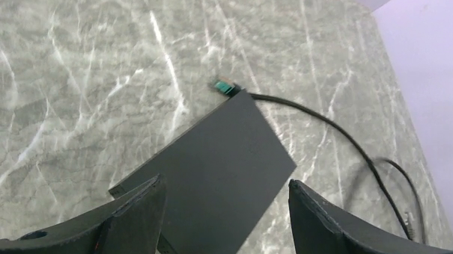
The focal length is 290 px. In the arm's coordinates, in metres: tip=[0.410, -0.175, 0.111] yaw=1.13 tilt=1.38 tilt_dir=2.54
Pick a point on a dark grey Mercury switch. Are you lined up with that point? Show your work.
Dark grey Mercury switch: at (227, 168)
Going straight down, the gripper lands at: (147, 215)
Gap right in the picture ≈ 0.052 m
Gap up in the picture ≈ 0.044 m
Picture right, in the arm's axes = (cos(yaw), sin(yaw)) = (cos(1.13), sin(1.13)) = (0.427, 0.904)
Picture up, in the arm's axes = (-sin(yaw), cos(yaw)) = (-0.904, 0.427)
Move = gap right · picture right + gap up · picture up = 0.052 · (0.427, 0.904) + 0.044 · (-0.904, 0.427) = (-0.018, 0.066) m
New position = tip + move = (0.410, -0.175) + (-0.018, 0.066) = (0.392, -0.109) m
Length of the move = √((-0.018)² + 0.066²) = 0.068 m
Lined up (within 0.02 m)? 0.068 ≥ 0.02, so no
